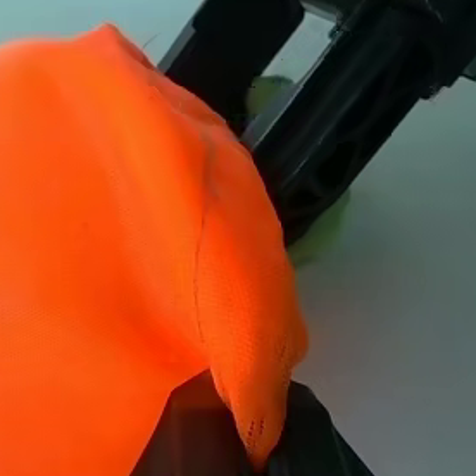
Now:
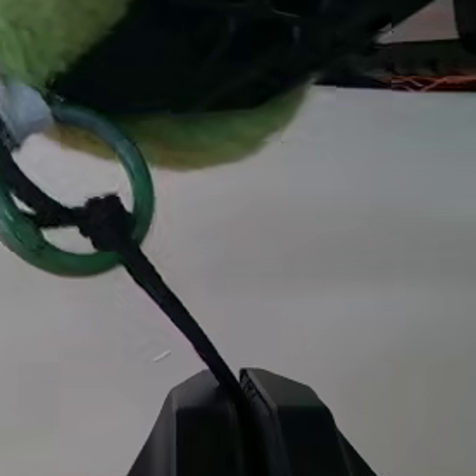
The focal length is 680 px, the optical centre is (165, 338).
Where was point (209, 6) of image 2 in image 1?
moved
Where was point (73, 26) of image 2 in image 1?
out of view
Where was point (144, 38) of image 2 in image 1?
moved
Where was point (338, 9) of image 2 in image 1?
on the gripper
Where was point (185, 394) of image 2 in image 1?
on the gripper
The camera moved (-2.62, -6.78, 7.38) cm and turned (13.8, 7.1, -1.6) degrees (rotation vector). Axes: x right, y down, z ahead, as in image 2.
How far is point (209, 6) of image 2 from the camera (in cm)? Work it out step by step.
Same point in image 1: it moved, so can't triangulate
Depth by eye ~ 8.0 cm
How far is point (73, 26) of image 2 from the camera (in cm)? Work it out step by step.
Same point in image 1: out of view, so can't triangulate
Depth by eye ~ 7.5 cm
